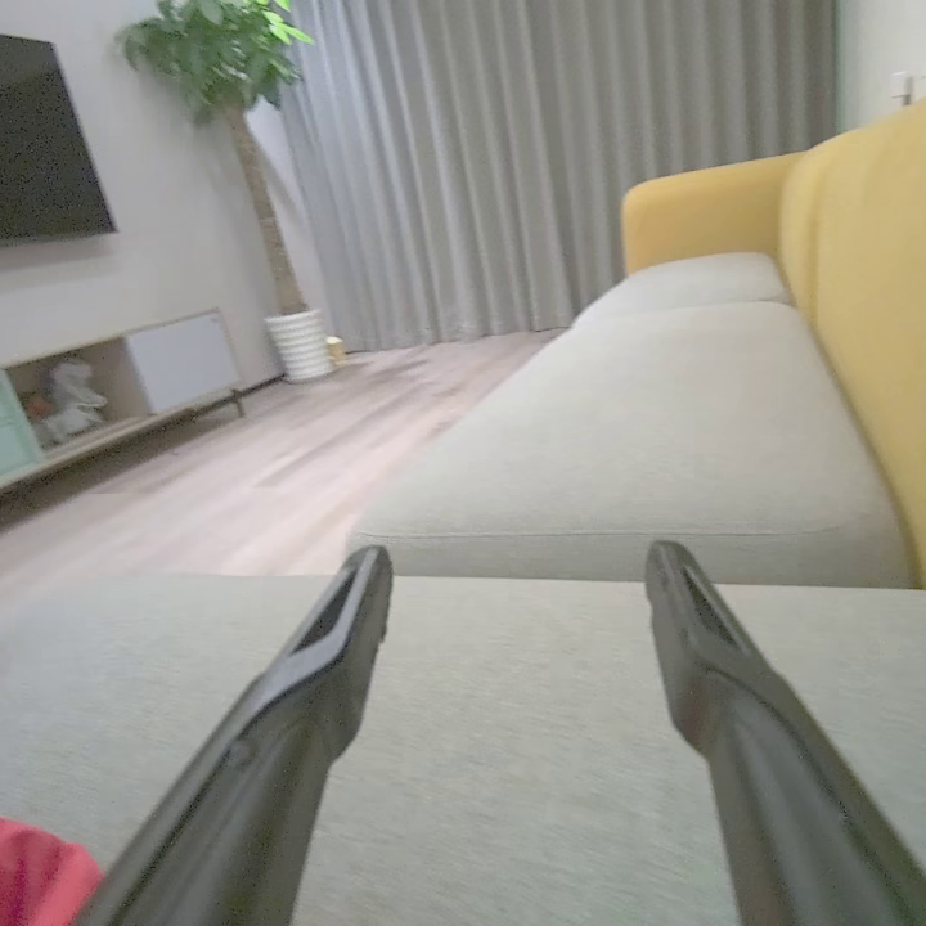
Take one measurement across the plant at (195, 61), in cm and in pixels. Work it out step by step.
Real span ≈ 74.5 cm
Edges: (129, 61), (291, 61)
Span in pixels = 291 - 129 = 162 px
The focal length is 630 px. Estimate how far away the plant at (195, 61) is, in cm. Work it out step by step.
Distance = focal length · real span / span in pixels = 630 · 74.5 / 162 = 289.7 cm
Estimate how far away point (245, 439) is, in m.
2.57
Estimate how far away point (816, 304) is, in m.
1.35
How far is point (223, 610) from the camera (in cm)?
48.6
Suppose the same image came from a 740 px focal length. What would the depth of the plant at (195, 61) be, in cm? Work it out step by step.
Distance = focal length · real span / span in pixels = 740 · 74.5 / 162 = 340.3 cm
